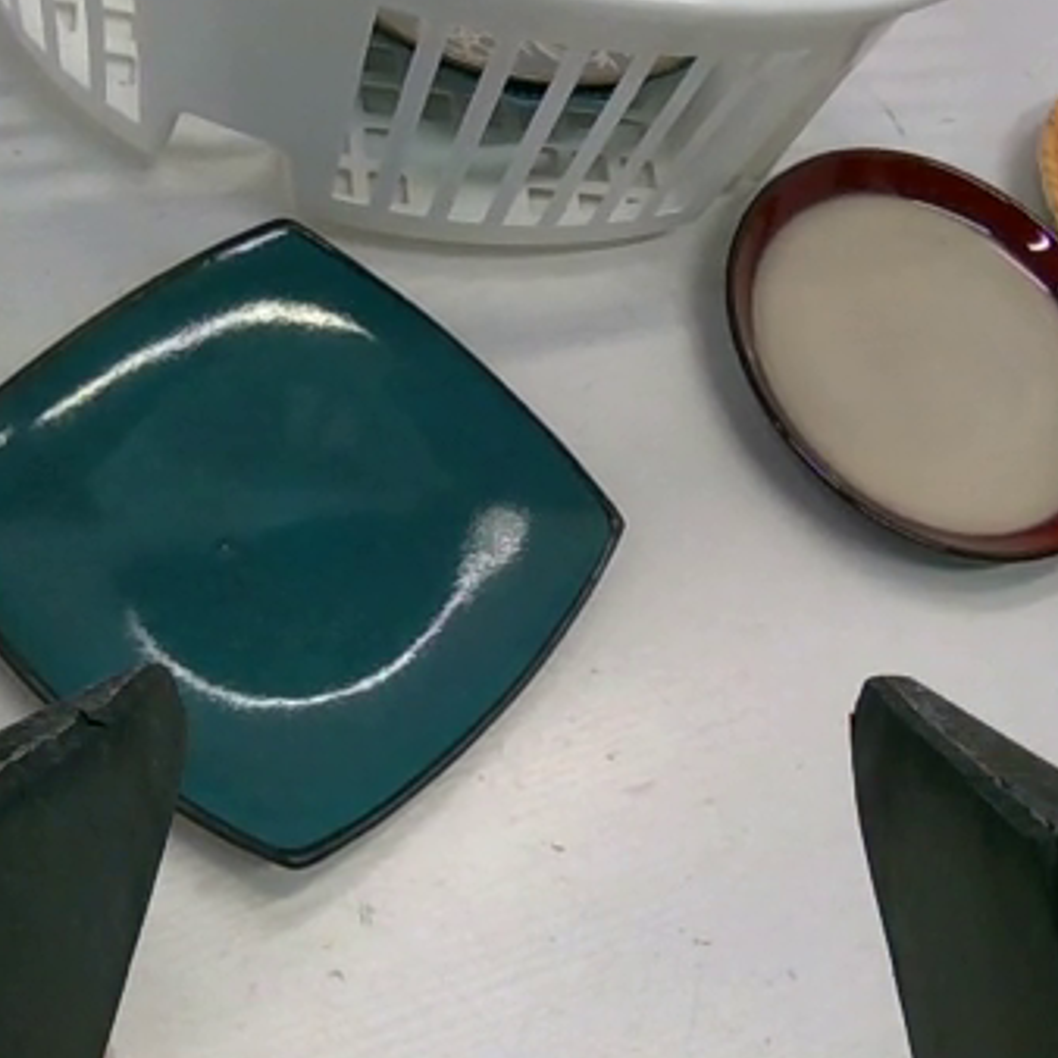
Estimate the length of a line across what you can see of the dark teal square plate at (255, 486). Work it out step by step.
Actual span ≈ 18.3 cm
Edge pixels: (70, 338), (471, 738)
Span in the image = √((471 - 70)² + (738 - 338)²) = 566 px
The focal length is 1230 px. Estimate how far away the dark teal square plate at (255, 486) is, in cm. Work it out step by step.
Depth = focal length · actual span / span in the image = 1230 · 18.3 / 566 = 39.8 cm
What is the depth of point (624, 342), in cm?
48.9
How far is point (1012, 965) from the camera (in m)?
0.10
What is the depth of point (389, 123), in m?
0.41
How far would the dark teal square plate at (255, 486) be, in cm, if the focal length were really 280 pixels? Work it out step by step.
Depth = focal length · actual span / span in the image = 280 · 18.3 / 566 = 9.1 cm
